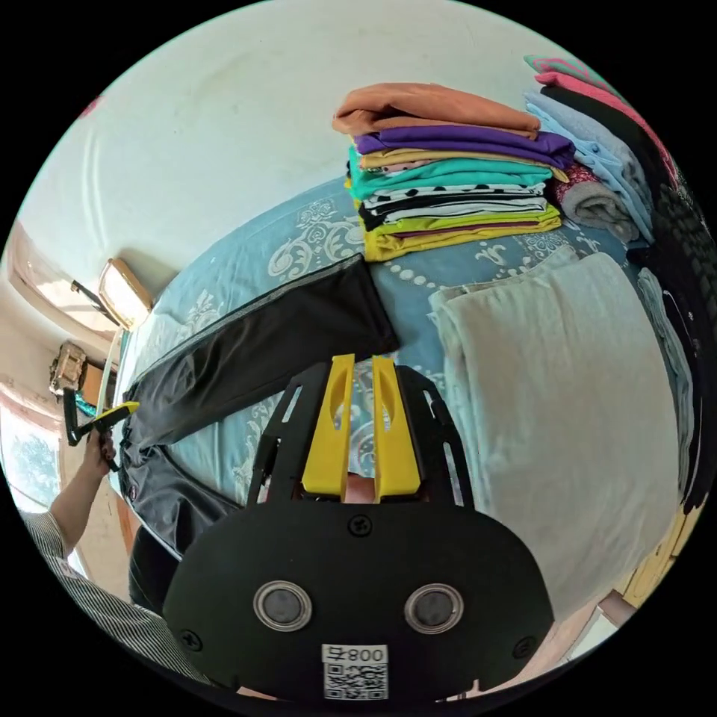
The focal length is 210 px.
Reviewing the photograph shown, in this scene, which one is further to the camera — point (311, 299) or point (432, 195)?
point (311, 299)

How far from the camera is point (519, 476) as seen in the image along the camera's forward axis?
0.143 metres

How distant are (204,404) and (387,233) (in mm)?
459

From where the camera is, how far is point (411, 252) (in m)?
0.309

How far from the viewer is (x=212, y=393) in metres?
0.345

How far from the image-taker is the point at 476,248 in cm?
27.5

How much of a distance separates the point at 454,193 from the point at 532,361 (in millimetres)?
262

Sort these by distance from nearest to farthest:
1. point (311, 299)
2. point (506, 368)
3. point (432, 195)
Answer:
point (506, 368) → point (432, 195) → point (311, 299)

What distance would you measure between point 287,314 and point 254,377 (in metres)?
0.121

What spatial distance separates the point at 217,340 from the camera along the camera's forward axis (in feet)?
1.311

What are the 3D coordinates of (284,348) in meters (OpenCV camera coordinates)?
(-0.119, -0.029, 0.313)

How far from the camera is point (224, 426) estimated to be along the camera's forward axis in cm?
31.5

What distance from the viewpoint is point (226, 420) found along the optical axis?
31.7 cm

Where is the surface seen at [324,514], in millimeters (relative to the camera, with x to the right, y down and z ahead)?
(-10, 39, 47)

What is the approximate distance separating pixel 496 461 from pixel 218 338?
525 millimetres

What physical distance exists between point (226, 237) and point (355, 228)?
1.854 feet

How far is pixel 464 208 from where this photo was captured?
249 mm

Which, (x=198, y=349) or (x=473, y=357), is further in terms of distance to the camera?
(x=198, y=349)

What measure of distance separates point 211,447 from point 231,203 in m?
0.761

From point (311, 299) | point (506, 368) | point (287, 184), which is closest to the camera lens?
point (506, 368)

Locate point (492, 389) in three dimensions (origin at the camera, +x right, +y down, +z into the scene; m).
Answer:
(0.118, 0.020, 0.166)

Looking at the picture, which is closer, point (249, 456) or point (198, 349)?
point (249, 456)

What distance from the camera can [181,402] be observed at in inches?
15.07
